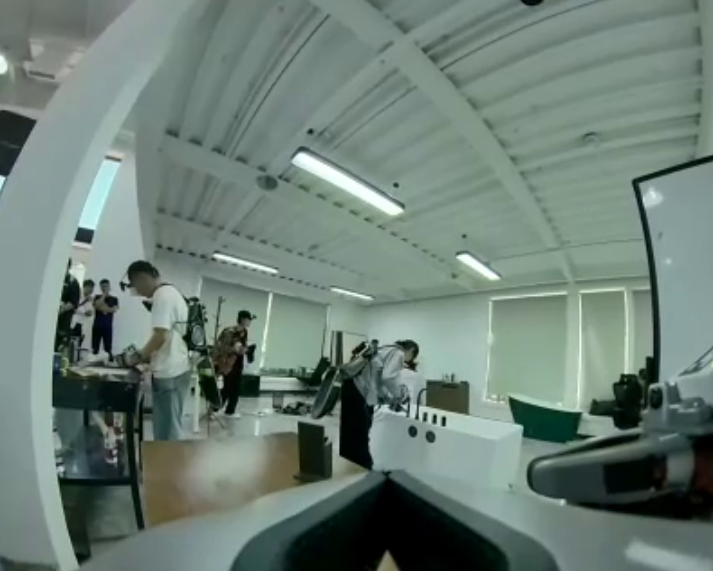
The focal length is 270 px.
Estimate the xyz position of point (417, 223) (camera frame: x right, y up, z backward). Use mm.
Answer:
(768, 802, -3414)

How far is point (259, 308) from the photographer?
5.274 m

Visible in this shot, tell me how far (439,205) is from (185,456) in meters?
3.081

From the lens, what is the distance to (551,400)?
348.5 centimetres

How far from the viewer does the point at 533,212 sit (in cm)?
245.9

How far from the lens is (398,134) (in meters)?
2.150

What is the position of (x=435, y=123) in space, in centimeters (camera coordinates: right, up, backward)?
(59.4, 127.8, -197.2)

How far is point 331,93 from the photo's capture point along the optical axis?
1.862 m

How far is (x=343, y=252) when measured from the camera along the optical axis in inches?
181.24

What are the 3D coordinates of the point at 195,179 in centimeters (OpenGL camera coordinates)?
(-192.4, 131.6, -303.3)

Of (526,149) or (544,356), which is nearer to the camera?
(526,149)

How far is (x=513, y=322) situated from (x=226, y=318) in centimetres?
527.4

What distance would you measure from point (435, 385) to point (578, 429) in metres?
2.567

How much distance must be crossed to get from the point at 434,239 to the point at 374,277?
1821 mm

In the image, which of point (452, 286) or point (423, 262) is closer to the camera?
point (423, 262)

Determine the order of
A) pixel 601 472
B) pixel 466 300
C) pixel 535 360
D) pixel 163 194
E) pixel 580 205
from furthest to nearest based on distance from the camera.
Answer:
pixel 466 300 → pixel 535 360 → pixel 163 194 → pixel 580 205 → pixel 601 472

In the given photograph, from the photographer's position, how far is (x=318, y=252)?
4756mm

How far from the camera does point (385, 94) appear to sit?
5.926 ft

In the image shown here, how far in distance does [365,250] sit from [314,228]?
919 millimetres

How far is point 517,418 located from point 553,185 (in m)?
3.483

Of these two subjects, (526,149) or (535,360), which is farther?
(535,360)

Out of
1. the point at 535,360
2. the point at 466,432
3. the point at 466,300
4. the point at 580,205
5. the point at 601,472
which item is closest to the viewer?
the point at 601,472

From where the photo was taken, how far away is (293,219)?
3810 millimetres
